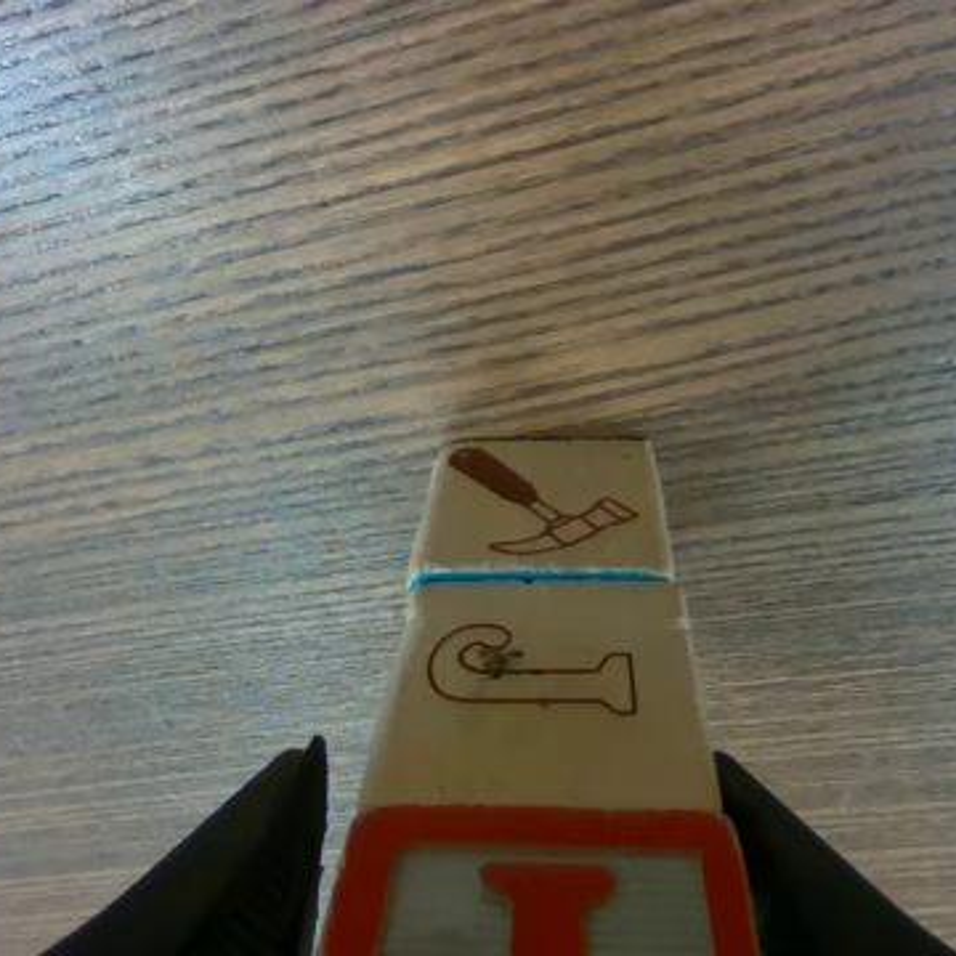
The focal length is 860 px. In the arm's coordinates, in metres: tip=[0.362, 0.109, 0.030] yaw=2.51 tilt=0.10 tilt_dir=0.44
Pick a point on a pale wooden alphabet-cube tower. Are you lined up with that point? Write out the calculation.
Pale wooden alphabet-cube tower: at (556, 505)
Going straight down, the gripper lands at: (521, 570)
Offset right in the picture ≈ 0.005 m
Offset up in the picture ≈ 0.021 m
Picture right, in the arm's axes = (cos(yaw), sin(yaw)) = (cos(2.51), sin(2.51)) = (-0.807, 0.590)
Picture up, in the arm's axes = (-sin(yaw), cos(yaw)) = (-0.590, -0.807)
Move = offset right × picture right + offset up × picture up = 0.005 × (-0.807, 0.590) + 0.021 × (-0.590, -0.807) = (-0.016, -0.014) m
Target = tip + move = (0.362, 0.109) + (-0.016, -0.014) = (0.346, 0.095) m
Length of the move = √((-0.016)² + (-0.014)²) = 0.021 m
Lined up (within 0.02 m)? 0.021 ≥ 0.02, so no
